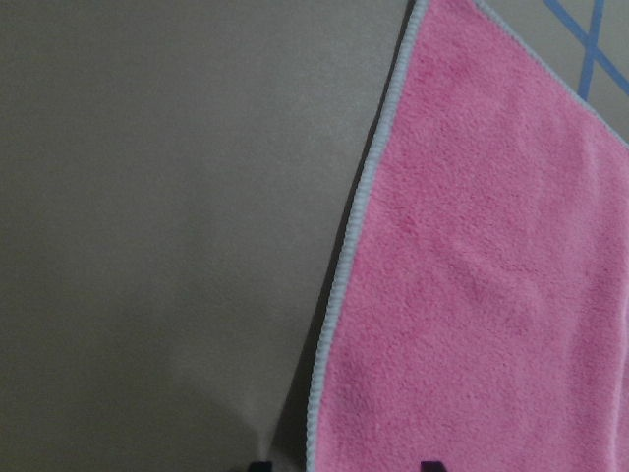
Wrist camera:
Could you estimate how far point x=533, y=121 is from the camera in inches?
Answer: 9.7
Could you estimate how far point x=542, y=177 is from the camera in inches?
Answer: 9.6
Could you estimate how far point x=579, y=432 is from the camera in inches?
Answer: 9.3
Could you estimate how far point x=141, y=225 is from the camera in inches?
Answer: 5.7
Could you estimate how far point x=294, y=427 is from the camera in inches?
Answer: 6.5
Could you estimate how far point x=472, y=294 is from the camera in inches?
Answer: 8.2
